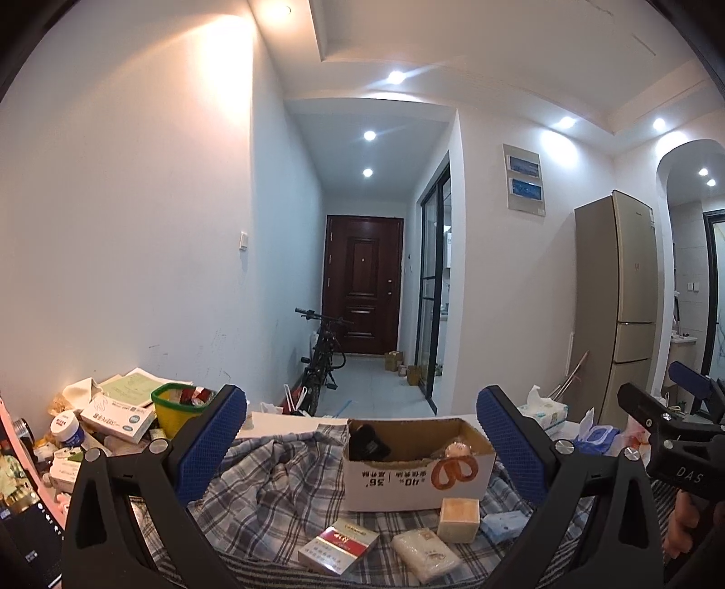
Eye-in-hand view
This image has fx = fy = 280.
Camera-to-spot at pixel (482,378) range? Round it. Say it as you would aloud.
one hundred sixty-three centimetres

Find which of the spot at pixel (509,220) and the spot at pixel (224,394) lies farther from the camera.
the spot at pixel (509,220)

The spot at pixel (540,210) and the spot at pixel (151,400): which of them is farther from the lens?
the spot at pixel (540,210)

